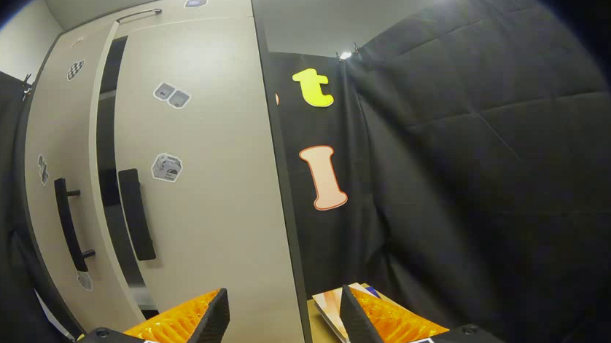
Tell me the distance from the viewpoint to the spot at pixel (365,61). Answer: Its depth is about 1.108 m.
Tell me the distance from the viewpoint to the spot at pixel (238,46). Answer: Its depth is about 0.351 m.
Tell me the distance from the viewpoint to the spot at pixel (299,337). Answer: Its depth is about 0.359 m.
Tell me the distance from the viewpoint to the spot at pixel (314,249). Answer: Its depth is about 0.929 m.
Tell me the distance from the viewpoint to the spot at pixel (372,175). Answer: Its depth is about 1.098 m.
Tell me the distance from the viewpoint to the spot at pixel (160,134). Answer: Its depth is about 0.287 m.
